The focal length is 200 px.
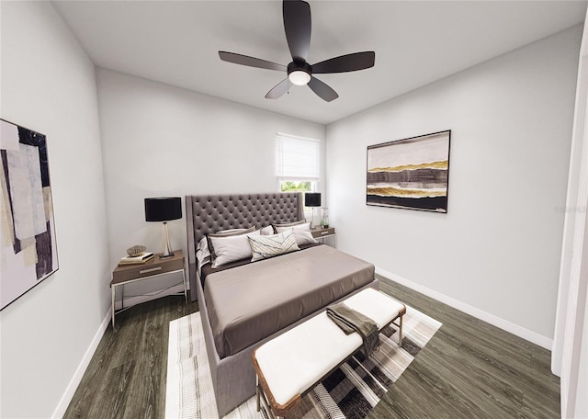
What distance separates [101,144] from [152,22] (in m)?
1.50

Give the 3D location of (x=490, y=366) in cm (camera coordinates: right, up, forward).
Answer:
(170, -136, 172)

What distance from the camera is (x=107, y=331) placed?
2129 mm

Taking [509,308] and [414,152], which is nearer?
[509,308]

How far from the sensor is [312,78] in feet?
6.26

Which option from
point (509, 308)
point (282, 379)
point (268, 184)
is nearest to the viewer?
point (282, 379)

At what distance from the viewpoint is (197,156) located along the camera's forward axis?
2.93 m

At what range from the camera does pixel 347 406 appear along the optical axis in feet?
4.60

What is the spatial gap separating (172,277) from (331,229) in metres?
2.80

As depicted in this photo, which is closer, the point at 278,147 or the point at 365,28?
the point at 365,28

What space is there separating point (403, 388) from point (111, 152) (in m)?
3.80

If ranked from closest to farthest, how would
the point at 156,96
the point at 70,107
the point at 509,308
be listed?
1. the point at 70,107
2. the point at 509,308
3. the point at 156,96

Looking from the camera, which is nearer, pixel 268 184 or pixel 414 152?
pixel 414 152

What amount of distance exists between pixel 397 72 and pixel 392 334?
297 centimetres

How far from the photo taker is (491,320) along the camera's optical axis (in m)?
2.23

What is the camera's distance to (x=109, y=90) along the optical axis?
2.36 m

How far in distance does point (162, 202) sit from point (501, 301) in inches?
157

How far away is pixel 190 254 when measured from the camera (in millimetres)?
2781

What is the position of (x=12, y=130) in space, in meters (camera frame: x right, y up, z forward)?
(-1.52, 0.42, 1.07)

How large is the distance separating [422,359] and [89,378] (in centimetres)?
281

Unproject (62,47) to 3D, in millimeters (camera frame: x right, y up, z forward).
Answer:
(-1882, 1321, 1613)

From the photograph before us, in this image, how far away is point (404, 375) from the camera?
64.2 inches

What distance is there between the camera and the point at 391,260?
325 cm
